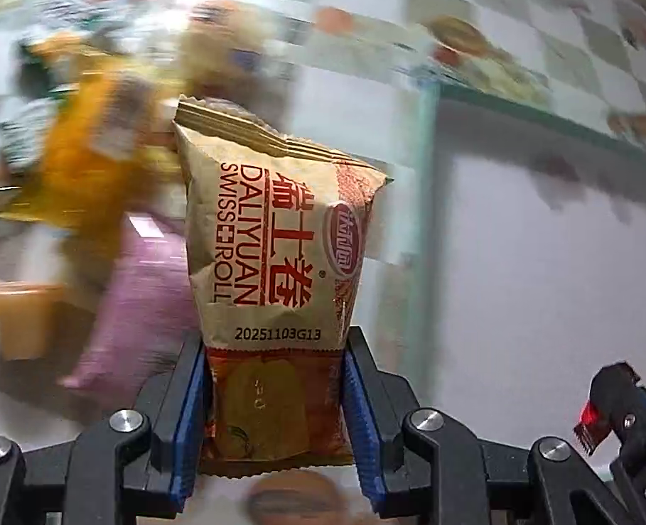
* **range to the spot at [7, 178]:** 21.7 cm
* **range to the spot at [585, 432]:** 16.6 cm
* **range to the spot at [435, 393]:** 22.8 cm
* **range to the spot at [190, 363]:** 9.6 cm
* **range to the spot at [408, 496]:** 6.8 cm
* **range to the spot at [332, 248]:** 10.7 cm
